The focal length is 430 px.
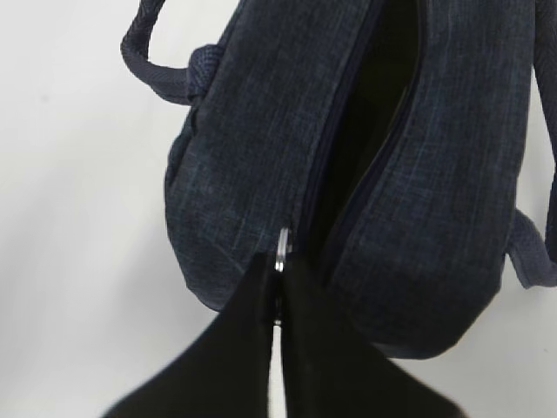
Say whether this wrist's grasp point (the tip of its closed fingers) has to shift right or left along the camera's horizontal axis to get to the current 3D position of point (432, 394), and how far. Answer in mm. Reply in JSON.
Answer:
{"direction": "right", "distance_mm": 23}

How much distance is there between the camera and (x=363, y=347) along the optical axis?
2.92 inches

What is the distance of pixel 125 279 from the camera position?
1.158 ft

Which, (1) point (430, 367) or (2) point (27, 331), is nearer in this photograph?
(1) point (430, 367)

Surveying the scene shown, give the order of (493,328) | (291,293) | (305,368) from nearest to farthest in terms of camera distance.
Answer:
(305,368)
(291,293)
(493,328)

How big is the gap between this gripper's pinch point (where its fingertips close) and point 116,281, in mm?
272

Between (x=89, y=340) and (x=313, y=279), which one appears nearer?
(x=313, y=279)

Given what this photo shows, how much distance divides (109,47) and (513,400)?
435 millimetres

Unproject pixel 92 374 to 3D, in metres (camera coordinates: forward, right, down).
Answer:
(0.335, -0.146, 0.141)

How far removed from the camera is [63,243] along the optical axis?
36.8 centimetres

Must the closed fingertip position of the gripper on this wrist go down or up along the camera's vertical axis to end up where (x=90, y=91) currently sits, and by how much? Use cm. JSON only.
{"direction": "up", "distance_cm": 12.2}

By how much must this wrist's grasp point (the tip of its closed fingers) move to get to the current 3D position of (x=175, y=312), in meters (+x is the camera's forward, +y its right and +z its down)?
(0.218, -0.082, 0.069)

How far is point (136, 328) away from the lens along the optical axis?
0.34 metres

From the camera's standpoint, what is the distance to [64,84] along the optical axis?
16.27 inches

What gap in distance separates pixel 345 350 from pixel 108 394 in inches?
12.58

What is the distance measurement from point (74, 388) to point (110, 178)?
0.17 meters

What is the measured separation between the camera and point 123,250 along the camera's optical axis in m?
0.36

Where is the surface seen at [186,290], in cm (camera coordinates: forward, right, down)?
(34.3, -7.5, 7.8)

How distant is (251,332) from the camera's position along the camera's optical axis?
7.9 cm

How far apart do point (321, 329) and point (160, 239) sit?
0.979ft

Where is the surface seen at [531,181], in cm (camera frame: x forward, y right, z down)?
(32.7, 19.0, -0.9)

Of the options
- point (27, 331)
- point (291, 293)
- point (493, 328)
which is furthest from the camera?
point (27, 331)

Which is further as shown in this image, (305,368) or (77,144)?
(77,144)

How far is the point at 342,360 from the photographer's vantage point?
0.230ft

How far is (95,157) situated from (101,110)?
4.7cm

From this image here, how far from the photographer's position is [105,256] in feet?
1.18

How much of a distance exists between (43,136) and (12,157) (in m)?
0.03
